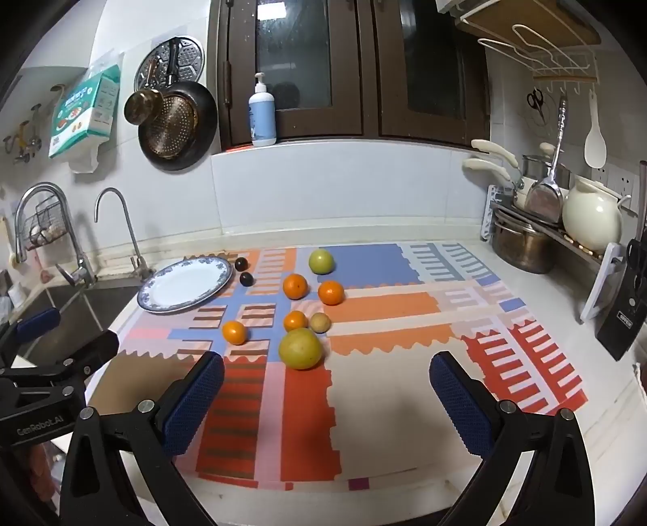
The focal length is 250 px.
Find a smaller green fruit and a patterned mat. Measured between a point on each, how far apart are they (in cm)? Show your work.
Smaller green fruit: pixel (321, 262), depth ≈ 46.0 cm
Patterned mat: pixel (387, 307), depth ≈ 38.3 cm
Offset in the image plane ≈ 13.0 cm
Depth offset = 46.0 − 38.3 = 7.7 cm
Distance = √(offset in the image plane² + depth offset²) = √(13.0² + 7.7²) = 15.1 cm
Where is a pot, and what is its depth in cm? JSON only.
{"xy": [521, 247], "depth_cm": 44.8}
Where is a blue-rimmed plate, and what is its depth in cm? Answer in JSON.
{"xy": [149, 297], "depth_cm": 40.8}
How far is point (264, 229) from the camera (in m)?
0.591
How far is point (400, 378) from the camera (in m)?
0.263
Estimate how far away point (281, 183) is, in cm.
53.8
